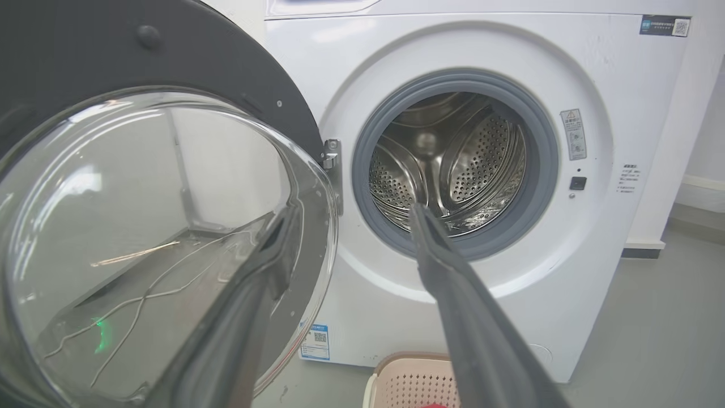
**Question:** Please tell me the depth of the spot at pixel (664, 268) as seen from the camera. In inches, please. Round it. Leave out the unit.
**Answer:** 39

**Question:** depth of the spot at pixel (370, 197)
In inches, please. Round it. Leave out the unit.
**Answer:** 20

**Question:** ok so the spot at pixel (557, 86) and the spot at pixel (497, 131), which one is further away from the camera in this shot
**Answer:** spot at pixel (497, 131)

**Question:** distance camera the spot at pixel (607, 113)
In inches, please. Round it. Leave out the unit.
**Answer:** 16

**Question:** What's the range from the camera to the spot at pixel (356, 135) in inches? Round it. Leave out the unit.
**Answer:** 19

